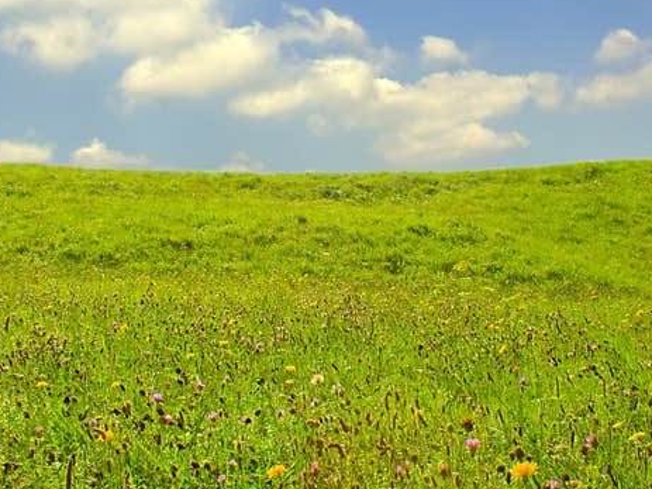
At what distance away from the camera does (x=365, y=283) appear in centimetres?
2090

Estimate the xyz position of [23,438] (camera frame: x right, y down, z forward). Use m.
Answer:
(-2.05, 1.31, 5.66)

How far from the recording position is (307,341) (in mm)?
9929

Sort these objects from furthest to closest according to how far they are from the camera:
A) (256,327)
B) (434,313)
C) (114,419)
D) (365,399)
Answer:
(434,313) > (256,327) > (365,399) > (114,419)

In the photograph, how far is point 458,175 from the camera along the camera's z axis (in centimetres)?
3767

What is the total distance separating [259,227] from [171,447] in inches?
797

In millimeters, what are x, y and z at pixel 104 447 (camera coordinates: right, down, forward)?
(-1471, 1350, 5588)

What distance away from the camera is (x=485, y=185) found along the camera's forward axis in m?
35.6

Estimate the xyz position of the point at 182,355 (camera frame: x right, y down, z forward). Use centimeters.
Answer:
(-144, 112, 848)

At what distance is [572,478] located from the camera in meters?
5.16

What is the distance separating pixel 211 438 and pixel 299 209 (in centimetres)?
2349

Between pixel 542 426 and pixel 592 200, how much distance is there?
2775cm

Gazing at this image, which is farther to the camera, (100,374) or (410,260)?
(410,260)

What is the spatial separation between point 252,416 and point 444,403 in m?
1.77

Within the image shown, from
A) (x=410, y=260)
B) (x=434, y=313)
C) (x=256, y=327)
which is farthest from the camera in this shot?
(x=410, y=260)

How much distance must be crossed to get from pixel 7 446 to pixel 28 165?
32.6 meters

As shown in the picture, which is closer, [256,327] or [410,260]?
[256,327]

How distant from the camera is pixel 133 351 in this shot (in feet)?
28.8

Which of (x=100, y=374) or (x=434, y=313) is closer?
(x=100, y=374)

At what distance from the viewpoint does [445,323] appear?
38.7ft

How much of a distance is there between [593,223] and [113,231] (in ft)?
54.0

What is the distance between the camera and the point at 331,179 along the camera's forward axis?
1412 inches

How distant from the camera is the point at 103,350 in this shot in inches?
340
